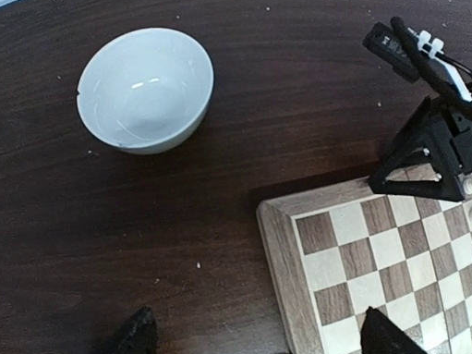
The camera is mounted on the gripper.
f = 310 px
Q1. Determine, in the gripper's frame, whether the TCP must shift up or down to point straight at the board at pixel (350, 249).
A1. Down.

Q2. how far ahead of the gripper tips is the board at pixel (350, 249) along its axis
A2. 0.134 metres.

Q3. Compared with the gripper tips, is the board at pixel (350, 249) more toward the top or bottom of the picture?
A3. Top.

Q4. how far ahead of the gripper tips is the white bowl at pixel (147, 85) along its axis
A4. 0.224 metres.

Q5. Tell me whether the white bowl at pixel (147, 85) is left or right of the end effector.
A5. Left.

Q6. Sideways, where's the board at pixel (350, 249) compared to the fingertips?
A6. 0.076 metres to the right.

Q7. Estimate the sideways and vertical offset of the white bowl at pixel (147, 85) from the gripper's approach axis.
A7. 0.109 metres to the left / 0.042 metres up.

